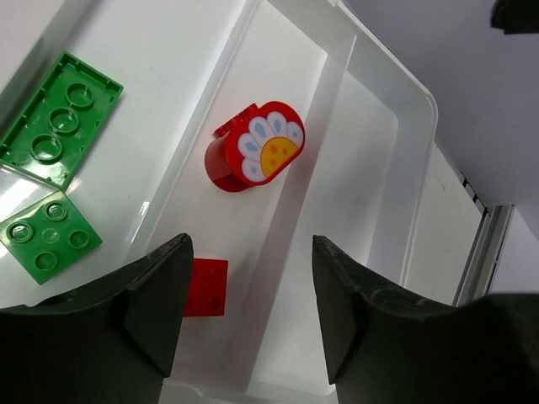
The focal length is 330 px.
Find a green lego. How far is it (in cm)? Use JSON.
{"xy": [47, 236], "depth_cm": 14.5}
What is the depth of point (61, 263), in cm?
14.8
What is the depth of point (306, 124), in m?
0.254
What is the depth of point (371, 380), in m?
0.069
